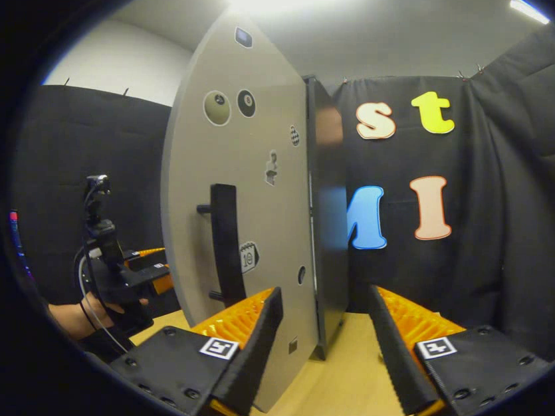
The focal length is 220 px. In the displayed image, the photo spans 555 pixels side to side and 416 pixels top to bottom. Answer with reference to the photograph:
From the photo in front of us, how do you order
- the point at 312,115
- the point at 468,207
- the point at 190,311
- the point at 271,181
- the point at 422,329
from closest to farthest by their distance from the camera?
the point at 422,329, the point at 190,311, the point at 271,181, the point at 312,115, the point at 468,207

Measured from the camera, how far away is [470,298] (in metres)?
0.574

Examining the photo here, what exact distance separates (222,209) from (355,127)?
0.919 m

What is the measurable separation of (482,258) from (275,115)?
996 mm

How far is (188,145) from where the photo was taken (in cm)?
20.4

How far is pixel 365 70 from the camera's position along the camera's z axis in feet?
3.101

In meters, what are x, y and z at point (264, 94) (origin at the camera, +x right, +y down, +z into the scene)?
(-0.034, -0.221, 0.319)

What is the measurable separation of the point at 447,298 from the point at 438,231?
1.239 ft

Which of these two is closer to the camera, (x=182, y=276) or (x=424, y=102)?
(x=182, y=276)

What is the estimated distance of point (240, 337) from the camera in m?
0.092

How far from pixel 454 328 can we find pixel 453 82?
4.301 ft

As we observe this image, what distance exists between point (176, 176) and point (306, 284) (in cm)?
37.1

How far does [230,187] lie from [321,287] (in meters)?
0.370

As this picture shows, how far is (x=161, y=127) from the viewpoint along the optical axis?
116.4 cm

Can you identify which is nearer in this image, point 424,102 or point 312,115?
point 312,115

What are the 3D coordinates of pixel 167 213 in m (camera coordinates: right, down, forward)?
(-0.107, 0.007, 0.186)

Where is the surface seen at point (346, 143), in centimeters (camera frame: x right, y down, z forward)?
(31.8, -35.2, 92.1)

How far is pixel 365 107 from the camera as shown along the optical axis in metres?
0.892

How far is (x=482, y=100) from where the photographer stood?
509 millimetres

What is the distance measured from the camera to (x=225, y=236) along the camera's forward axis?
227 millimetres

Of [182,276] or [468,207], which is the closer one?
[182,276]

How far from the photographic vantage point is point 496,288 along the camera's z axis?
48.9 centimetres

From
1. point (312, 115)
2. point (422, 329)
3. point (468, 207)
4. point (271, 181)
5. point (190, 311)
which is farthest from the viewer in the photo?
point (468, 207)
